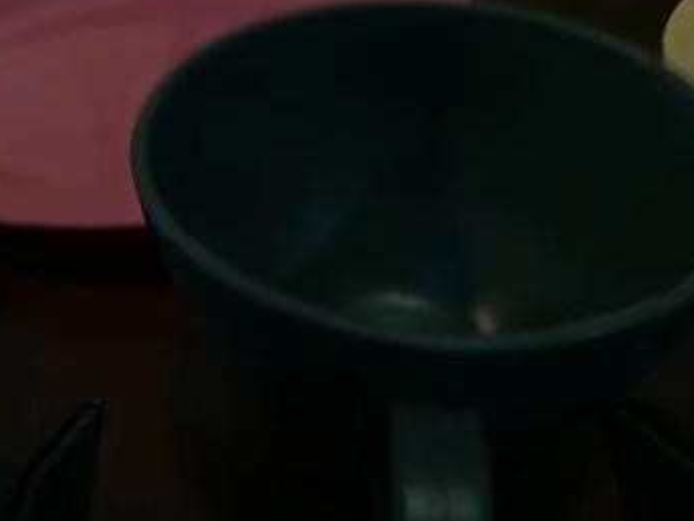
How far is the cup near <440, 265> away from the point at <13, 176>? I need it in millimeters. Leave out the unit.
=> 115
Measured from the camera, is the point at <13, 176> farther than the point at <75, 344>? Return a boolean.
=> true
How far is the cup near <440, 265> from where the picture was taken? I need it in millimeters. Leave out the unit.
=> 183
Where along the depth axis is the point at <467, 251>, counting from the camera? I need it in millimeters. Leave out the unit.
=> 182
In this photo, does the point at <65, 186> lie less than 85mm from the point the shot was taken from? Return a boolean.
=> false
